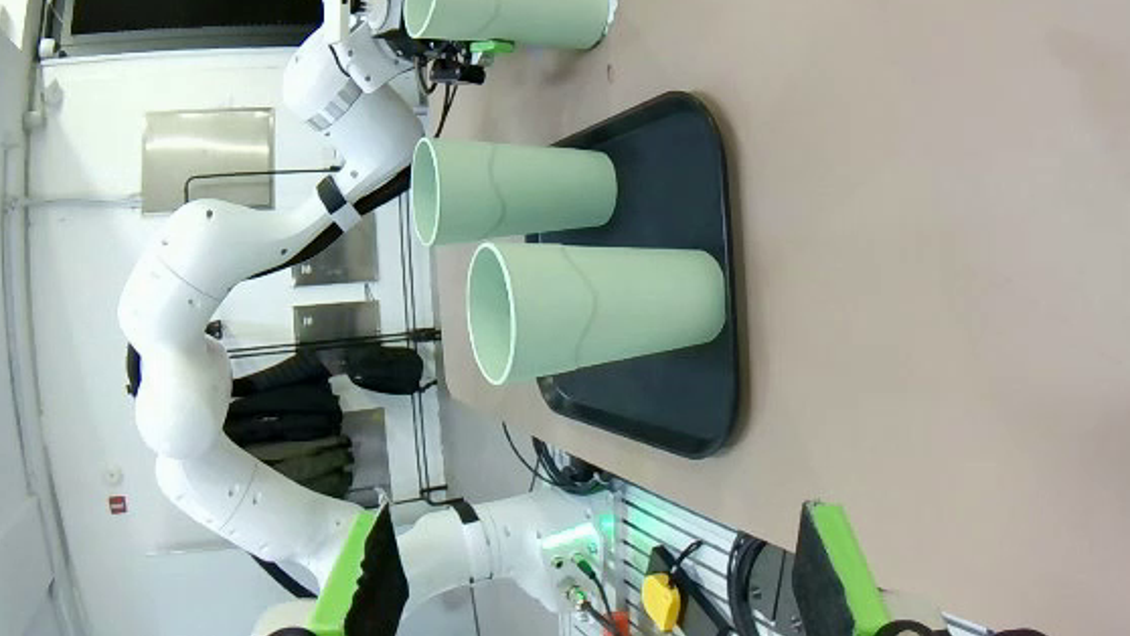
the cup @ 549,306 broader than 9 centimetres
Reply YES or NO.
NO.

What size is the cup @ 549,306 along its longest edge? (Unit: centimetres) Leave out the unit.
17.1

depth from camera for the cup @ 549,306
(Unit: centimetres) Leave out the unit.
41.6

